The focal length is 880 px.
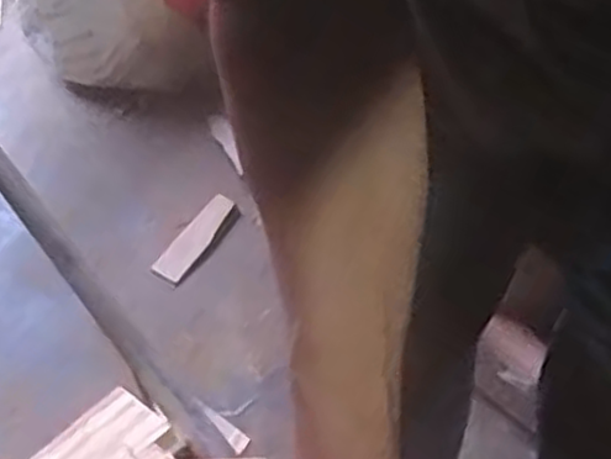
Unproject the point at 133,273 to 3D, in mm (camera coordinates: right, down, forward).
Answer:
(-275, 70, 1392)

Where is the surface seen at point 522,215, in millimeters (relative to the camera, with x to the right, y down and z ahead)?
(158, -10, 677)

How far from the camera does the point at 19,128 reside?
168.5 cm

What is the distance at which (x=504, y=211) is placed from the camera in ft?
2.22

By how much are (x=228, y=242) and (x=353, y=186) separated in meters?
1.11

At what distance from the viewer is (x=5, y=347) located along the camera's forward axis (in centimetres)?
137.0

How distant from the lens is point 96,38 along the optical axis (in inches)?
63.39

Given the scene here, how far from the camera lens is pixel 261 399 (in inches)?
51.05

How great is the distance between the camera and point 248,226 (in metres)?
1.51

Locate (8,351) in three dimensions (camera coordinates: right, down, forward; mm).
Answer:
(-477, 196, 1368)

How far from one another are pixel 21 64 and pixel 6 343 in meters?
0.67

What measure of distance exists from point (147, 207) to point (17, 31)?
59.3 centimetres

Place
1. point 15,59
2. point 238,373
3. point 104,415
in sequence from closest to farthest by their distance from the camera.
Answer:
point 104,415 → point 238,373 → point 15,59

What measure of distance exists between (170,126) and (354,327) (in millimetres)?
1375

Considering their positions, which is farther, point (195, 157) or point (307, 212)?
point (195, 157)

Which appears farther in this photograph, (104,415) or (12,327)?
(12,327)

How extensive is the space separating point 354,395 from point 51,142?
1409 millimetres

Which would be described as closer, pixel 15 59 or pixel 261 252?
pixel 261 252

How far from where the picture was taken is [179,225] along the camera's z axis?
1.50 meters

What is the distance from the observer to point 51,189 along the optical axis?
1578mm

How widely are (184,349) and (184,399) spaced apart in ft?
1.75

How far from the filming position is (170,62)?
173.0 centimetres

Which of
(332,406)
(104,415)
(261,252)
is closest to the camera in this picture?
(332,406)
